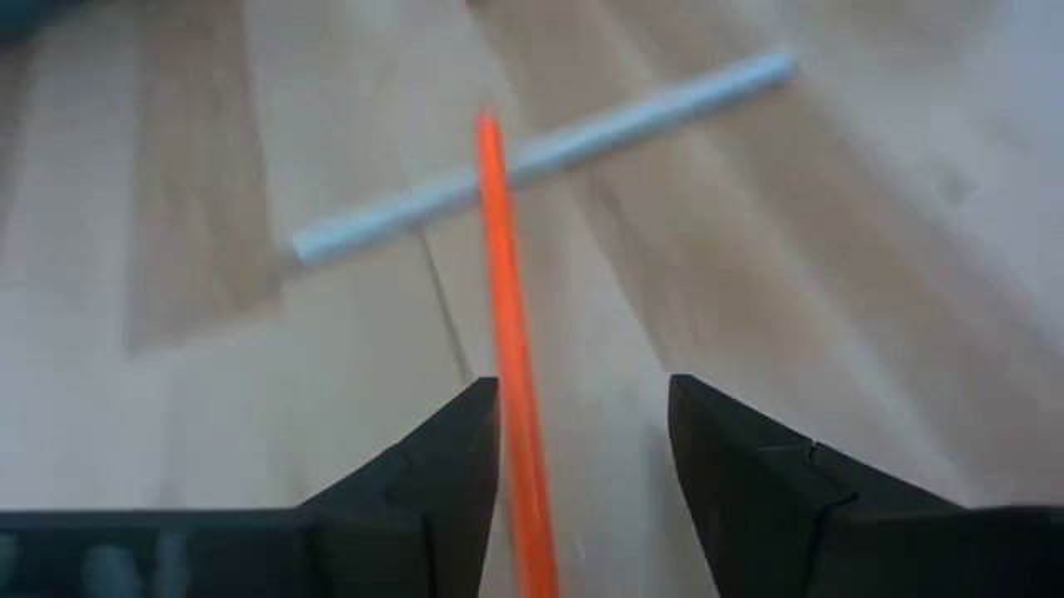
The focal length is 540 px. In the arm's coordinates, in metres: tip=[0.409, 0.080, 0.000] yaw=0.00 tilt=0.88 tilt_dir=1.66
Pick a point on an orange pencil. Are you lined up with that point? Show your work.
Orange pencil: at (507, 334)
Going straight down, the gripper lands at: (587, 421)
Gap right in the image ≈ -0.019 m
Gap up in the image ≈ 0.022 m
Image right, in the arm's axes = (cos(yaw), sin(yaw)) = (cos(0.00), sin(0.00)) = (1.000, 0.000)
Image up, in the arm's axes = (-sin(yaw), cos(yaw)) = (0.000, 1.000)
Move = gap right × image right + gap up × image up = -0.019 × (1.000, 0.000) + 0.022 × (0.000, 1.000) = (-0.019, 0.022) m
Target = tip + move = (0.409, 0.080) + (-0.019, 0.022) = (0.390, 0.102) m
Length of the move = √((-0.019)² + 0.022²) = 0.029 m
Lined up (within 0.02 m)? 0.029 ≥ 0.02, so no
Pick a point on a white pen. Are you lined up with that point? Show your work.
White pen: at (532, 158)
Going straight down, the gripper lands at: (587, 421)
Gap right in the image ≈ -0.013 m
Gap up in the image ≈ 0.083 m
Image right, in the arm's axes = (cos(yaw), sin(yaw)) = (cos(0.00), sin(0.00)) = (1.000, 0.000)
Image up, in the arm's axes = (-sin(yaw), cos(yaw)) = (0.000, 1.000)
Move = gap right × image right + gap up × image up = -0.013 × (1.000, 0.000) + 0.083 × (0.000, 1.000) = (-0.013, 0.083) m
Target = tip + move = (0.409, 0.080) + (-0.013, 0.083) = (0.396, 0.163) m
Length of the move = √((-0.013)² + 0.083²) = 0.084 m
Lined up (within 0.02 m)? 0.084 ≥ 0.02, so no
